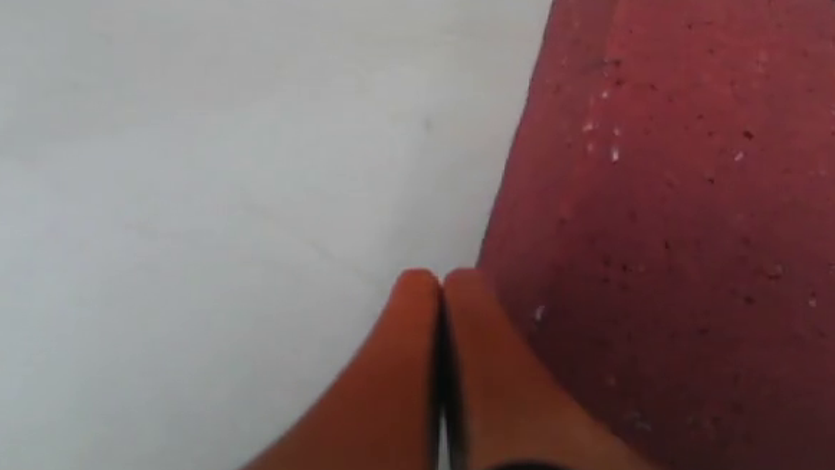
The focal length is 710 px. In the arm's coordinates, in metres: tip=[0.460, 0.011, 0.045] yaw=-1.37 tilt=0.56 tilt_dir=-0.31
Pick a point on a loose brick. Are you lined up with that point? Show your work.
Loose brick: pixel (709, 240)
Spot straight below the gripper: (373, 294)
Error right in the picture ≈ 0.052 m
Error up in the picture ≈ 0.014 m
Picture right, in the arm's axes = (cos(yaw), sin(yaw)) = (cos(-1.37), sin(-1.37)) = (0.199, -0.980)
Picture up, in the arm's axes = (-sin(yaw), cos(yaw)) = (0.980, 0.199)
Move = error right × picture right + error up × picture up = 0.052 × (0.199, -0.980) + 0.014 × (0.980, 0.199) = (0.024, -0.048) m
New position = tip + move = (0.460, 0.011) + (0.024, -0.048) = (0.484, -0.037) m
Length of the move = √(0.024² + (-0.048)²) = 0.054 m
Lined up (within 0.02 m)? 0.054 ≥ 0.02, so no
